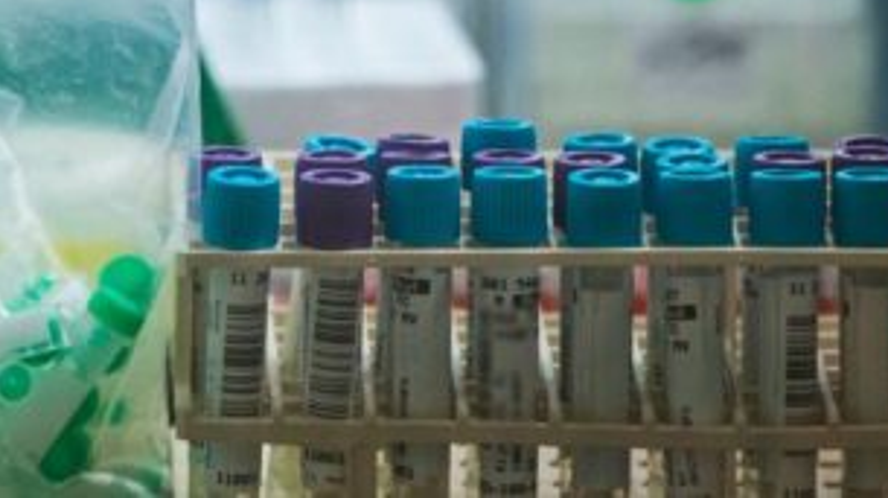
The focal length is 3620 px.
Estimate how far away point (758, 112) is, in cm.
115.3
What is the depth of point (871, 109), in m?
1.123
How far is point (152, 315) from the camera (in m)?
0.793
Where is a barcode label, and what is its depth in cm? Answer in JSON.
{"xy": [414, 365], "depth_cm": 76.8}
